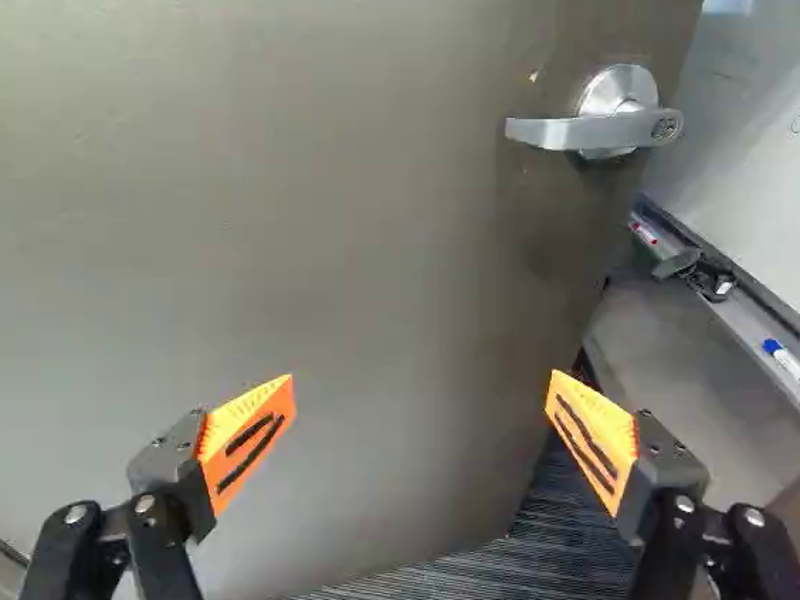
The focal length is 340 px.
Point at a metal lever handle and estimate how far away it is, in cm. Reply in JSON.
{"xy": [620, 119], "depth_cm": 27.5}
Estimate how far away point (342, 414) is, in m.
0.477
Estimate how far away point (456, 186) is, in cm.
33.6
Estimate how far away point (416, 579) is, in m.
0.831
